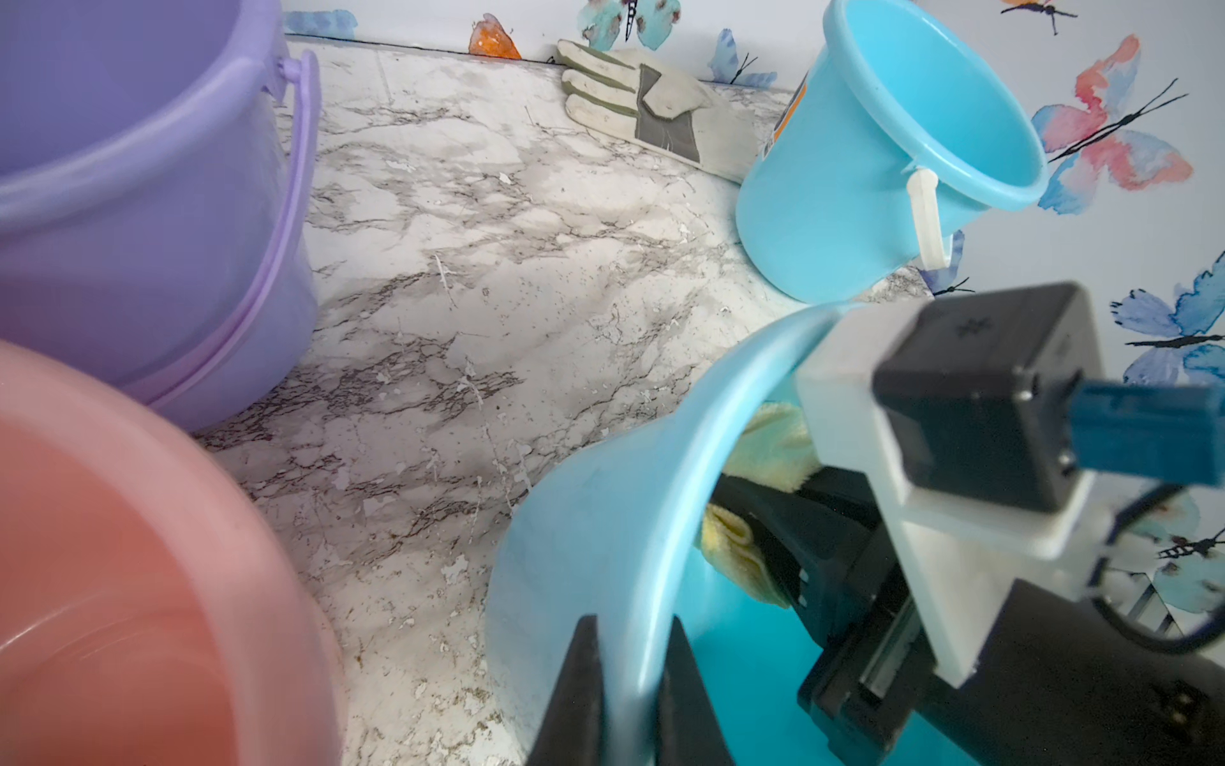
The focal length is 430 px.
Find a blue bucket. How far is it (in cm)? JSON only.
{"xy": [903, 123], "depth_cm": 27.9}
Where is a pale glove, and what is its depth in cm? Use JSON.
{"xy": [635, 99], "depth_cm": 48.7}
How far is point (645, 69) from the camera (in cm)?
51.1
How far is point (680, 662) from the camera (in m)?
0.078
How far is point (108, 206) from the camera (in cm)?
11.7
